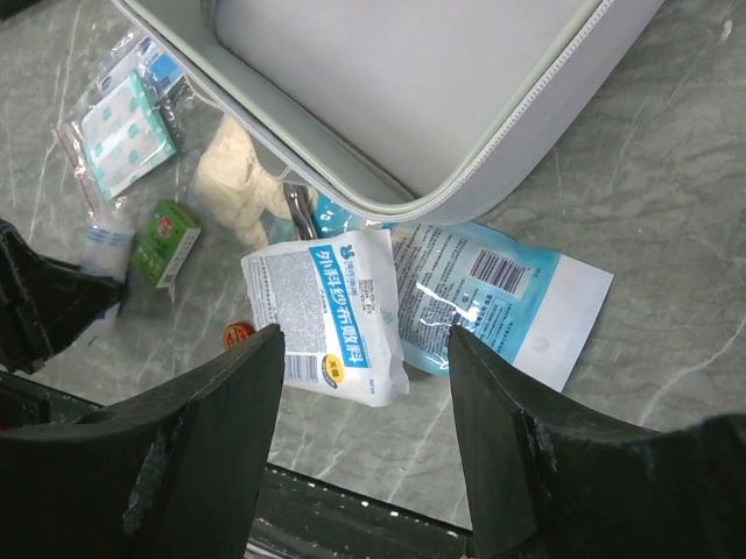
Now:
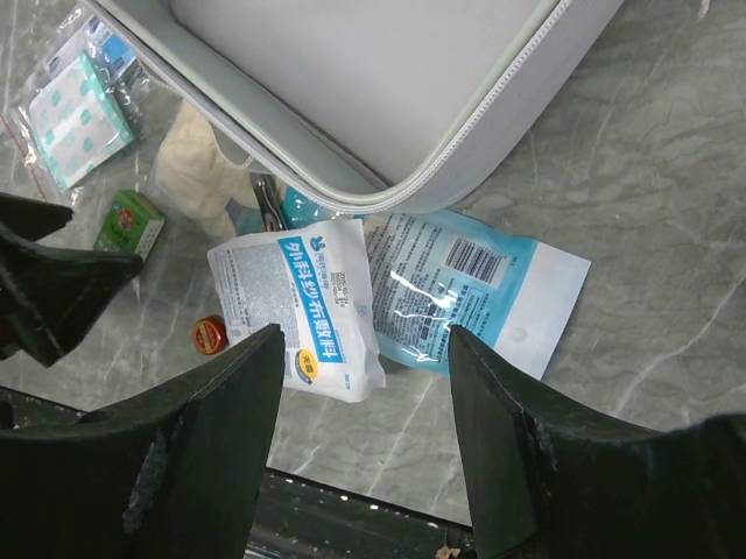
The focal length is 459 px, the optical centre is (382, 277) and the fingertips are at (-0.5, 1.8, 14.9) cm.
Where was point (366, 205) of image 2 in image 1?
[395, 214]
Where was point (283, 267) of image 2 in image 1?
[313, 274]
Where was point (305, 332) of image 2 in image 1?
[332, 337]
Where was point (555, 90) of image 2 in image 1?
[579, 108]
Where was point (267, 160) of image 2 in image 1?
[303, 170]
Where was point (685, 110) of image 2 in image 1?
[708, 128]
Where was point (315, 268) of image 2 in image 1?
[344, 275]
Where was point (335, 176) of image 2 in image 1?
[366, 187]
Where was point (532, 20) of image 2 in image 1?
[557, 42]
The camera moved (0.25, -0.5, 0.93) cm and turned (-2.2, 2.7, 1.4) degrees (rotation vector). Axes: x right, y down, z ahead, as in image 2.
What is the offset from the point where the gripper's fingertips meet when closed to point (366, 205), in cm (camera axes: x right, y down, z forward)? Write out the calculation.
Match in image 1: (395, 214)
Lens distortion: small
Corrected for the turn = (395, 214) rotated by (2.2, -2.7, -1.4) degrees = (372, 196)
Disparity in y = 196 - 205 = -9 px, too small to triangulate
Depth by eye ≈ 17.8 cm
Right of the camera = (x - centre x) · depth / focal length = (366 - 382) · 17.8 / 459 = -0.6 cm
Down from the camera = (y - centre y) · depth / focal length = (205 - 277) · 17.8 / 459 = -2.8 cm
From the fingertips = (right, down, depth) - fingertips = (-0.6, -2.8, 17.8) - (-0.5, 1.8, 14.9) = (-0.1, -4.6, 2.9) cm
Between the fingers? no
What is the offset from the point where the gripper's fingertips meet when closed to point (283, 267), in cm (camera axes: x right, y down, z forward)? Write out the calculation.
Match in image 1: (313, 274)
Lens distortion: small
Corrected for the turn = (313, 274) rotated by (2.2, -2.7, -1.4) degrees = (290, 258)
Disparity in y = 258 - 267 = -9 px, too small to triangulate
Depth by eye ≈ 25.6 cm
Right of the camera = (x - centre x) · depth / focal length = (283 - 382) · 25.6 / 459 = -5.5 cm
Down from the camera = (y - centre y) · depth / focal length = (267 - 277) · 25.6 / 459 = -0.6 cm
From the fingertips = (right, down, depth) - fingertips = (-5.5, -0.6, 25.6) - (-0.5, 1.8, 14.9) = (-5.0, -2.4, 10.7) cm
Between the fingers? no
